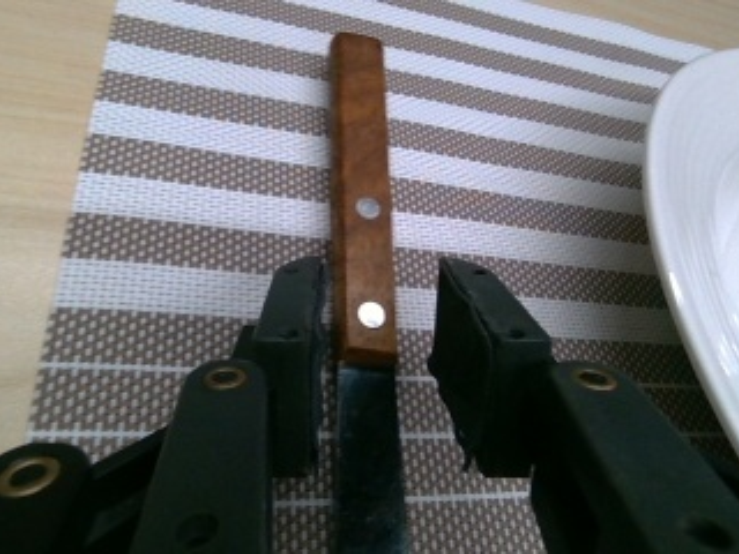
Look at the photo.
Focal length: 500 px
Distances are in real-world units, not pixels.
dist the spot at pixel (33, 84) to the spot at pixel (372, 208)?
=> 9.2 cm.
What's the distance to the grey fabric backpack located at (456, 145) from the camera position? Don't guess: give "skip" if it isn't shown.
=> skip
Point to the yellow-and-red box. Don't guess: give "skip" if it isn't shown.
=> skip
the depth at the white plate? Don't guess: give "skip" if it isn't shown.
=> 16.0 cm.
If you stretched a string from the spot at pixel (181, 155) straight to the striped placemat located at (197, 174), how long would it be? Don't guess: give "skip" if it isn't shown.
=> 0.7 cm.
